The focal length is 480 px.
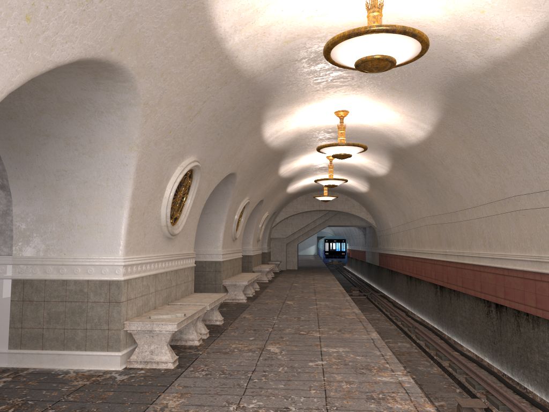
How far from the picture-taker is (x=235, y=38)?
5.10m

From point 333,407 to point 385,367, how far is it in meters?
1.54

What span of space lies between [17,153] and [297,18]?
11.2 feet

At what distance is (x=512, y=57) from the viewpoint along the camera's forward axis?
5.39 metres

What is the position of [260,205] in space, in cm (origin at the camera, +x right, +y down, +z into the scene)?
(-50, -1, 1657)

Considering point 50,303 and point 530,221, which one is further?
point 530,221

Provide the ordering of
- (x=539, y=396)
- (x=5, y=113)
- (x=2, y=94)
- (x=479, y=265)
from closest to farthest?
(x=2, y=94) < (x=5, y=113) < (x=539, y=396) < (x=479, y=265)

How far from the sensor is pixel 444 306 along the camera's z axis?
12.8 m

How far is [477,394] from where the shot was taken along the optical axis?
7.71 metres

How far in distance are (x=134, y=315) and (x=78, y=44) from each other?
132 inches

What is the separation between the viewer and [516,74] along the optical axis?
5.65m

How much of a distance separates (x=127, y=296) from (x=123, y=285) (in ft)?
0.58

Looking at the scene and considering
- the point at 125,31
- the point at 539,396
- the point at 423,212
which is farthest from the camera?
the point at 423,212

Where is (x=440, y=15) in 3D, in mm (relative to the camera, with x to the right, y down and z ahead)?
(1838, -2105, 5266)

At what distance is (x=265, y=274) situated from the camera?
56.6ft

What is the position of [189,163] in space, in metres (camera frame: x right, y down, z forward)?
(-1.20, -0.59, 6.70)

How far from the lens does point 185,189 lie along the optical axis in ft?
24.7

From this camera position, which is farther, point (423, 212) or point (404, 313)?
point (404, 313)

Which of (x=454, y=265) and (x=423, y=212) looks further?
(x=423, y=212)

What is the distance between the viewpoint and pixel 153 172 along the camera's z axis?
5736 mm

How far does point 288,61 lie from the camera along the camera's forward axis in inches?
252

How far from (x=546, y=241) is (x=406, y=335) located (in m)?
6.85

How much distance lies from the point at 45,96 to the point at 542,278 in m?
7.11
